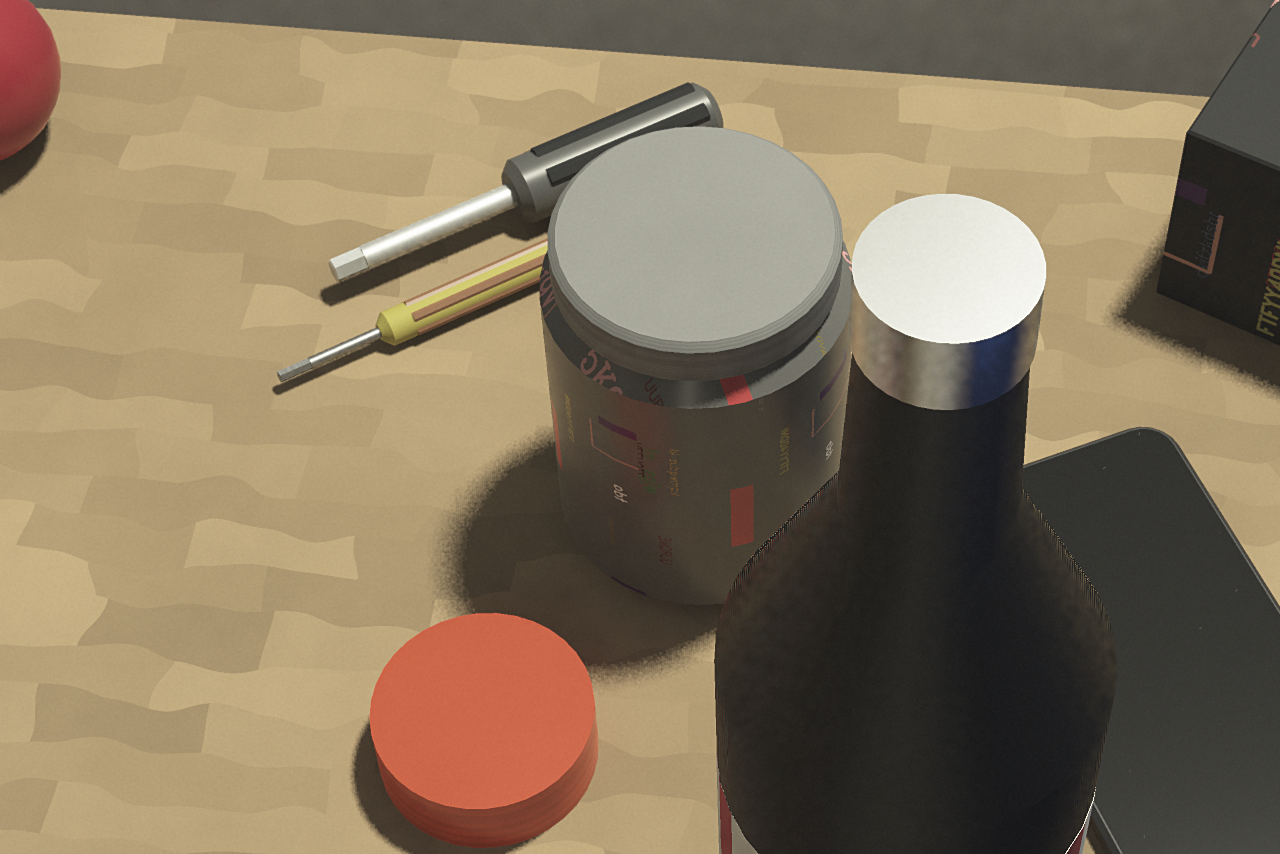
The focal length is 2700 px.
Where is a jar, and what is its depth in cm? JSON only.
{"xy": [693, 353], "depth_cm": 64.7}
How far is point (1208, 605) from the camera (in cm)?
72.3
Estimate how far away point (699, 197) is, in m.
0.673
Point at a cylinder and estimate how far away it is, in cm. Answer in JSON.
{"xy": [485, 730], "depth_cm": 69.4}
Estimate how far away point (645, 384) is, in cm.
66.0
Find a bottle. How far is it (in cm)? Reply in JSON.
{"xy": [919, 585], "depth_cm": 46.1}
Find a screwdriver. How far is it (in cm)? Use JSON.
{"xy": [540, 175], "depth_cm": 80.6}
